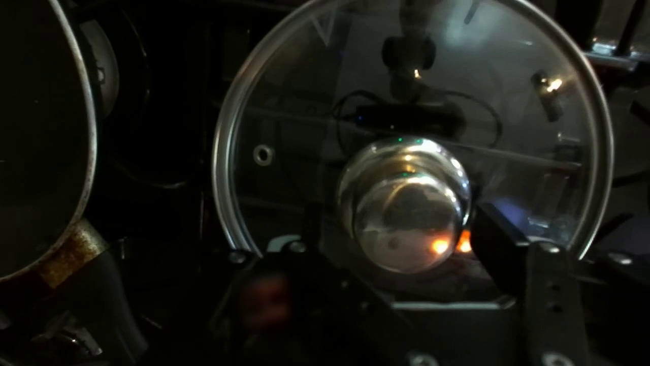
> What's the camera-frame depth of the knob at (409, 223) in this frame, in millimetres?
Estimated at 155 millimetres.
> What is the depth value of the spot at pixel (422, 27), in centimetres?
About 16.8 centimetres from the camera.
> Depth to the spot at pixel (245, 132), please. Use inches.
About 7.6 inches from the camera.
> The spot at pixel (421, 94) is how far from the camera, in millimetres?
180 millimetres or so.
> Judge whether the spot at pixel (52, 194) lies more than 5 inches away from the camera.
yes
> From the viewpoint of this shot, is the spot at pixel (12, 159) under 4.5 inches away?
no
